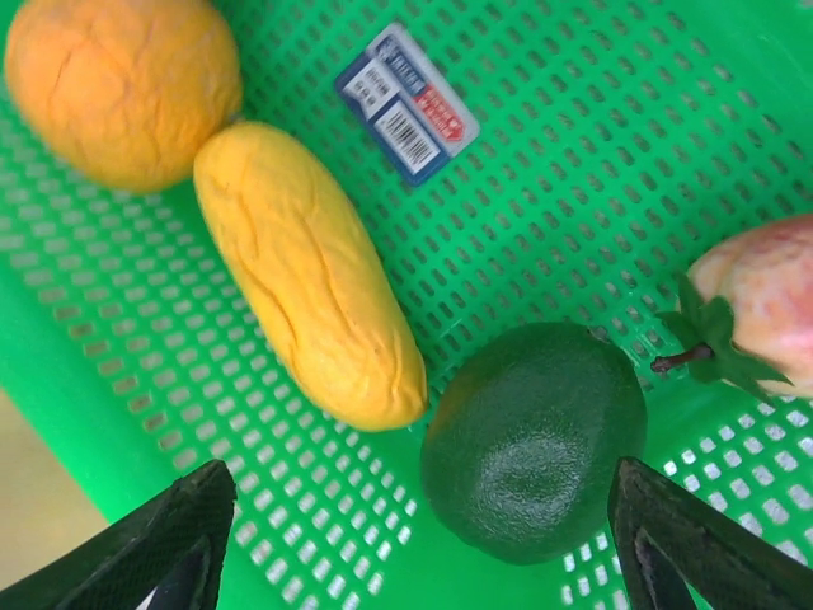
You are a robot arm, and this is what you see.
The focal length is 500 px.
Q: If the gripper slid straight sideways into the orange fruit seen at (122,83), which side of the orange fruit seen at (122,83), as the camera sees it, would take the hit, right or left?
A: right
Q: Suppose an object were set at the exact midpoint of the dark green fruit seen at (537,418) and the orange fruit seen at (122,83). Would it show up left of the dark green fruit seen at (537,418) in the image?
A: yes
